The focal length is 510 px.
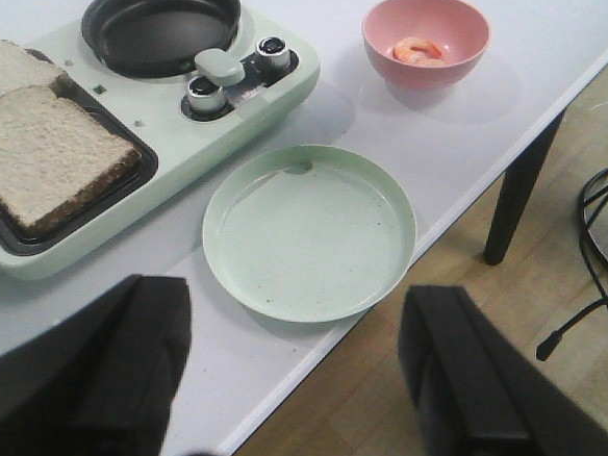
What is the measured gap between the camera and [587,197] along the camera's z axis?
1.42 m

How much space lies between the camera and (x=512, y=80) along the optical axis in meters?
0.57

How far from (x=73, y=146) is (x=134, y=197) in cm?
7.3

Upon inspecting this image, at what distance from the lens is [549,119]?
0.54 meters

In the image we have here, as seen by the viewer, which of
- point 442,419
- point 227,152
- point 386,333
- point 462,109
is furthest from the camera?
point 386,333

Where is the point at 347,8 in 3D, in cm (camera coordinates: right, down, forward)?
(5.7, -28.9, 66.1)

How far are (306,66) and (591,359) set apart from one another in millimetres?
1062

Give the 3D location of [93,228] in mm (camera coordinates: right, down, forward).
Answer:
(-168, 0, 408)

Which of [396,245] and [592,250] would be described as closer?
[396,245]

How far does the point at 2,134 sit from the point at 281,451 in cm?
88.3

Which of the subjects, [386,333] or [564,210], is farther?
[564,210]

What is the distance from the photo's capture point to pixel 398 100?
0.56m

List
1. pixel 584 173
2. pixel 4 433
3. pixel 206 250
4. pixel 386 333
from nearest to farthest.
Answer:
pixel 4 433 < pixel 206 250 < pixel 386 333 < pixel 584 173

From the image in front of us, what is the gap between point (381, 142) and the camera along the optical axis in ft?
1.73

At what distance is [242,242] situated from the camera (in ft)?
1.49

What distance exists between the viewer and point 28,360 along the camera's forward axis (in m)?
0.08

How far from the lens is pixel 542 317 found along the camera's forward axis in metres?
1.25

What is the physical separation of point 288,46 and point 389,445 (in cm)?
88.0

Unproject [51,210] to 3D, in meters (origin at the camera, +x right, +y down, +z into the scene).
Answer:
(-0.197, -0.014, 0.399)

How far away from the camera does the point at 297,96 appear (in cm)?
50.4

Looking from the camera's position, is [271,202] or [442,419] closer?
[442,419]

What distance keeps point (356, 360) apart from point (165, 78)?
87.0 centimetres

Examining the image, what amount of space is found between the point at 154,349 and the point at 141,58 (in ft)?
1.63
